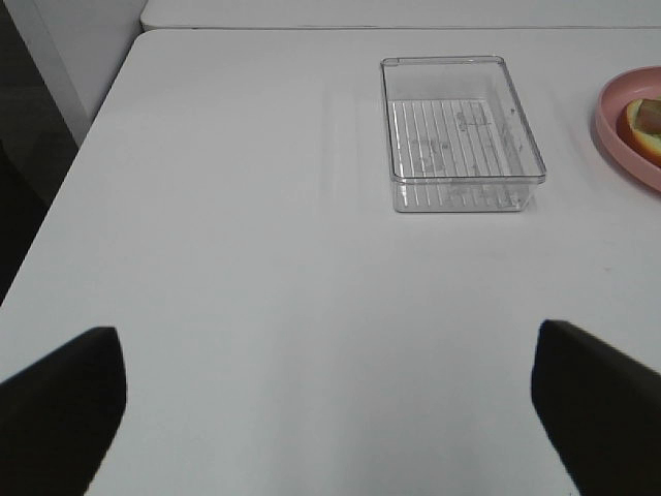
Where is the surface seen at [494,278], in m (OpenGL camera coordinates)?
(0.139, -0.044, -0.427)

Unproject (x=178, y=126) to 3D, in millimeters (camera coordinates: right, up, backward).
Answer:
(-165, 108, -561)

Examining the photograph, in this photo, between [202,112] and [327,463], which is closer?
[327,463]

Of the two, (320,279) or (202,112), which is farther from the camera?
(202,112)

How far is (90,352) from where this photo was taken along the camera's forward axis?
104mm

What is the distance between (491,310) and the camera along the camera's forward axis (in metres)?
0.407

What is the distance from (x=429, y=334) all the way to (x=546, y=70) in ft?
1.316

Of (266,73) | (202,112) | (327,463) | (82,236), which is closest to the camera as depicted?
(327,463)

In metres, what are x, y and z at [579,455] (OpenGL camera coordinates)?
(0.050, -0.046, -0.103)

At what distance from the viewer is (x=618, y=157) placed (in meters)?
0.503

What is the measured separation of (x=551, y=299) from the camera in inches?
16.30

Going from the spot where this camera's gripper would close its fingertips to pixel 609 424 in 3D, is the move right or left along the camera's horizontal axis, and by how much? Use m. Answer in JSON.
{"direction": "right", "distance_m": 0.051}

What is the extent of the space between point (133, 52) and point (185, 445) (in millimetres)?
511

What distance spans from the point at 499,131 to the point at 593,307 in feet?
0.704

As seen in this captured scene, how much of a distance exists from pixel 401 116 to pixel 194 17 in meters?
0.346

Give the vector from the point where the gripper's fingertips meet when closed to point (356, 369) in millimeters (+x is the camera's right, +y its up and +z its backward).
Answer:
(21, -74, -255)

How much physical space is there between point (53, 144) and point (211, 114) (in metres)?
1.388

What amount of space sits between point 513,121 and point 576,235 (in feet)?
0.409

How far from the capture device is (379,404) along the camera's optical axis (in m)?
0.358

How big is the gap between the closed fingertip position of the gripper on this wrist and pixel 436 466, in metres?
0.254

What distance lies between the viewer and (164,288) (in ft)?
1.392

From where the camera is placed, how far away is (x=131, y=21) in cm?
67.5

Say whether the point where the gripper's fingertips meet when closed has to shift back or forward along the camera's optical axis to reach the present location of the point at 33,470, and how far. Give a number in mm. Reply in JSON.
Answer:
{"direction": "back", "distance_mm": 35}

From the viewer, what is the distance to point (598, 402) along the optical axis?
97 millimetres

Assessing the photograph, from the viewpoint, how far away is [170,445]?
34.2cm

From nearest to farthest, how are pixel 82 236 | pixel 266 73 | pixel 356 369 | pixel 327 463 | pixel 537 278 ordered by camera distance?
pixel 327 463
pixel 356 369
pixel 537 278
pixel 82 236
pixel 266 73
